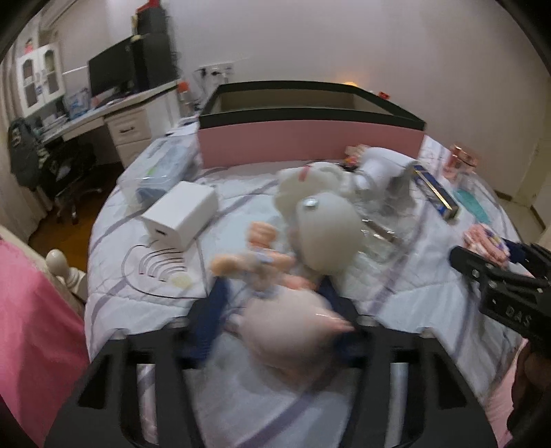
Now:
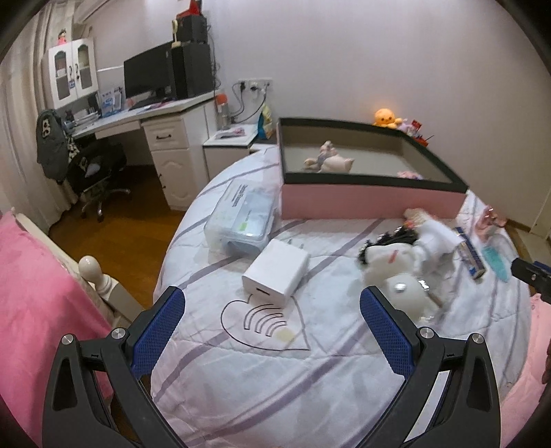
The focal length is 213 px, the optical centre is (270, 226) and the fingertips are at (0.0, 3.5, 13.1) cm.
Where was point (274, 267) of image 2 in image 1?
[172, 204]
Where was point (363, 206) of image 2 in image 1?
[293, 147]
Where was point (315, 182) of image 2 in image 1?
[234, 122]
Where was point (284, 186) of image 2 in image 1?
[200, 131]
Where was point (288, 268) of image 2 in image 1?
[187, 204]
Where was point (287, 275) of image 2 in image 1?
[183, 211]
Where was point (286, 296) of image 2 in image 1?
[181, 234]
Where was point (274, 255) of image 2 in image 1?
[175, 193]
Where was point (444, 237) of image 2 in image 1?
[388, 159]
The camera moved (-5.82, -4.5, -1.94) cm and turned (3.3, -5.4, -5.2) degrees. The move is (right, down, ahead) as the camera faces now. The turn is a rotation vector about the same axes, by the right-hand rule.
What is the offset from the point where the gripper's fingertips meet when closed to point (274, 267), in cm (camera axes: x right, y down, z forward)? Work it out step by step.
In image 1: (172, 204)
Lens distortion: too large to triangulate
Estimated depth: about 16.8 cm
Right of the camera = (x - centre x) * depth / focal length = (274 - 270) * 16.8 / 213 = 0.3 cm
Down from the camera = (y - centre y) * depth / focal length = (267 - 226) * 16.8 / 213 = 3.2 cm
Offset = (right, down, depth) - fingertips = (0.3, 3.2, 16.8) - (0.0, 3.5, 13.1) = (0.3, -0.3, 3.7) cm
Is that point where the fingertips would close? no
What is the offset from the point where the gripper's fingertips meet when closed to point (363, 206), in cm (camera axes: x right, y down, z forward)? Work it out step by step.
In image 1: (293, 147)
Lens distortion: too large to triangulate
Estimated depth: about 23.0 cm
Right of the camera: about 10.8 cm
Down from the camera: about -2.3 cm
Offset = (right, down, depth) - fingertips = (10.8, -2.3, 23.0) - (0.0, 3.5, 13.1) = (10.8, -5.8, 9.9) cm
Is that point where the fingertips would close? no
